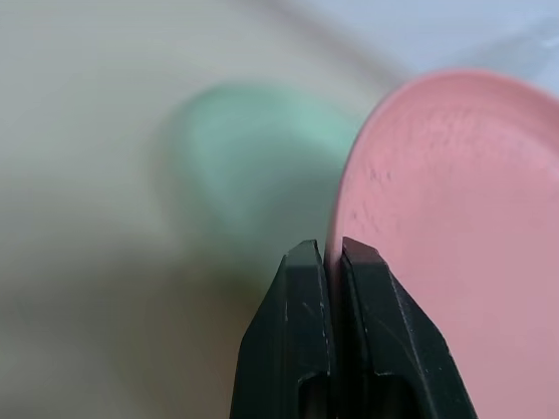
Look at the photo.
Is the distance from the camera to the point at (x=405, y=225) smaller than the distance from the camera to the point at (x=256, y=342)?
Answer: No.
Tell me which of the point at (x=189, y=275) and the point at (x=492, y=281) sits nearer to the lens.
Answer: The point at (x=492, y=281) is closer.
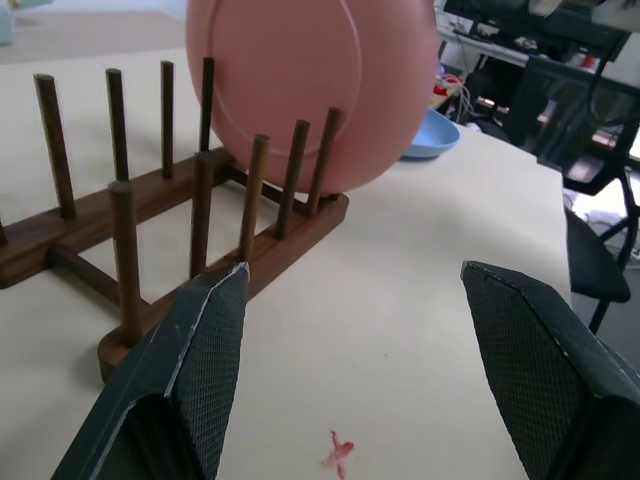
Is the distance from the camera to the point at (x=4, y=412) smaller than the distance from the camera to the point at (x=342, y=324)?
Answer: Yes.
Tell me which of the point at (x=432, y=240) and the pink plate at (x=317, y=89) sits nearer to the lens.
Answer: The pink plate at (x=317, y=89) is closer.
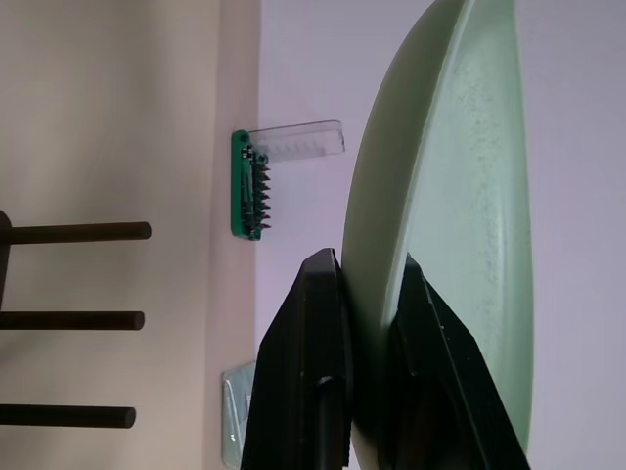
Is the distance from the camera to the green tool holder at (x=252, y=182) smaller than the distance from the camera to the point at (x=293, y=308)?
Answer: No.
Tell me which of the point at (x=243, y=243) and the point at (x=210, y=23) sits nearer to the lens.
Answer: The point at (x=210, y=23) is closer.
